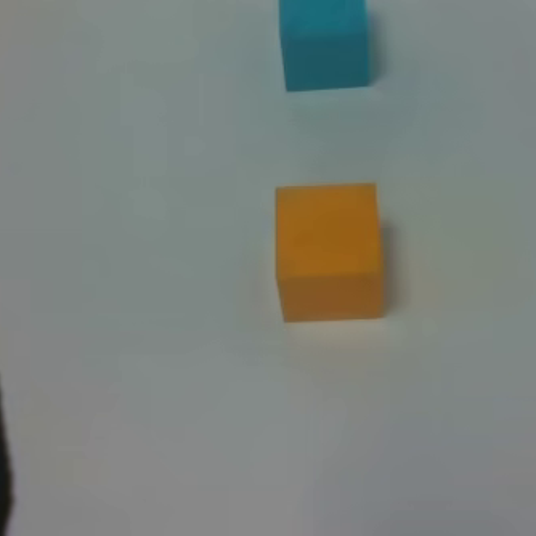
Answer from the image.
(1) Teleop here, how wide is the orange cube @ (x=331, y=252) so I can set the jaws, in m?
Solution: 0.039 m.
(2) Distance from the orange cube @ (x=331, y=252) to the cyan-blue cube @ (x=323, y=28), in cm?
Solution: 11.7 cm.
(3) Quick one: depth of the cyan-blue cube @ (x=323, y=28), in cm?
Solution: 43.3 cm.
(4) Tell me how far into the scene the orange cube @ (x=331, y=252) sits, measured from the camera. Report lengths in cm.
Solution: 36.4 cm.
